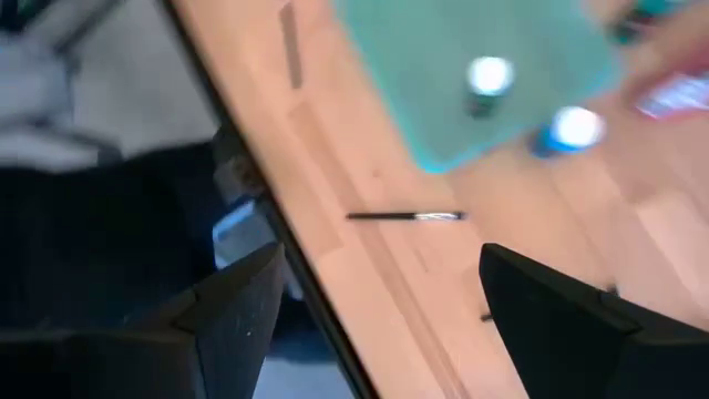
the brush at column 404, row 216 depth along approach from fingertips (centimeters) = 27.9
required lateral move for the brush at column 404, row 216 = right
